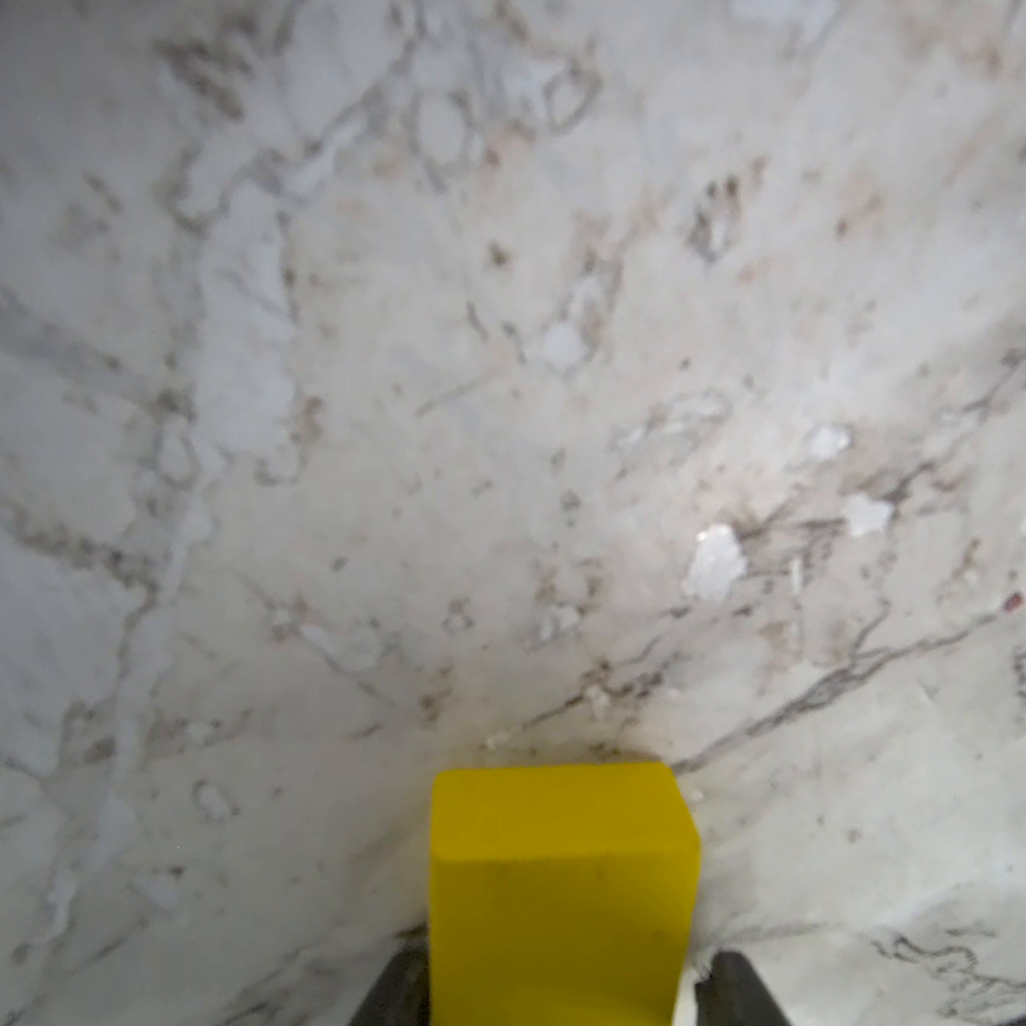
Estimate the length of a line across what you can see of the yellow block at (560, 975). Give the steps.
Actual size ≈ 2.8 cm
Opposite edges: (431, 975), (678, 975)
Size in the image = 678 - 431 = 247 px
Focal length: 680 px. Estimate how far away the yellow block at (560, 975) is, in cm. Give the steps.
Depth = focal length · actual size / size in the image = 680 · 2.8 / 247 = 7.7 cm
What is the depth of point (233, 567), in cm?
7.4
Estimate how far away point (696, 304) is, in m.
0.071
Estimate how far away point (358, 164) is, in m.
0.062
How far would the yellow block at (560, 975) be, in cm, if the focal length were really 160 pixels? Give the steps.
Depth = focal length · actual size / size in the image = 160 · 2.8 / 247 = 1.8 cm
